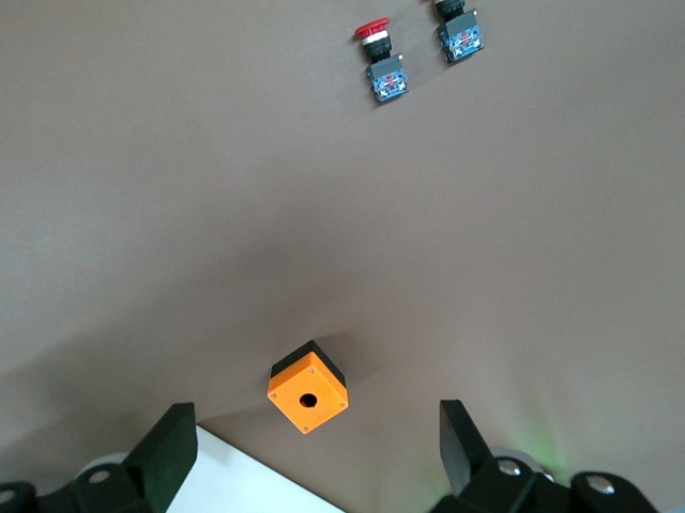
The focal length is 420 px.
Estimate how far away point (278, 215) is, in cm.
50.1
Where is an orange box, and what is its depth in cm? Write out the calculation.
Pixel: (307, 390)
Opposite edges: (285, 357), (328, 419)
Apparent span = √((328 - 285)² + (419 - 357)²) = 75 px
Physical span ≈ 9.6 cm
Depth = focal length × physical span / apparent span = 420 × 9.6 / 75 = 53.8 cm
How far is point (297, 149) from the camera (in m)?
0.478
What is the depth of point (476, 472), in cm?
11.1
